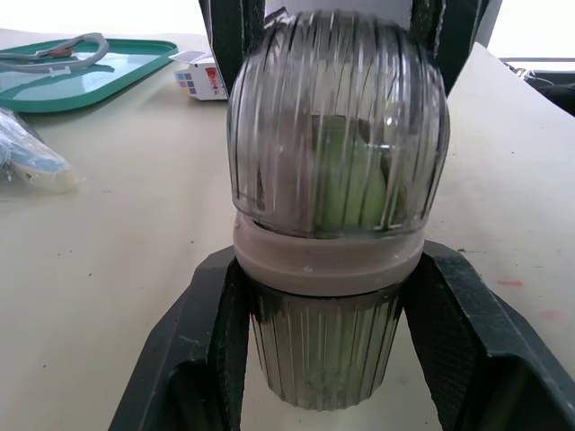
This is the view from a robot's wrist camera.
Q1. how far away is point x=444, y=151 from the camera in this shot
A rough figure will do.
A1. 6 cm

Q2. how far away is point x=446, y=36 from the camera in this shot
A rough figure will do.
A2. 7 cm

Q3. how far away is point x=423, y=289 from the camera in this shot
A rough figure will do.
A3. 8 cm

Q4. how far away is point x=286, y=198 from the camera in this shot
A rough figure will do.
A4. 6 cm

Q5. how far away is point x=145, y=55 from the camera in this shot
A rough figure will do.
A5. 47 cm

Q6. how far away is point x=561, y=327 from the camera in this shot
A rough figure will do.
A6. 14 cm

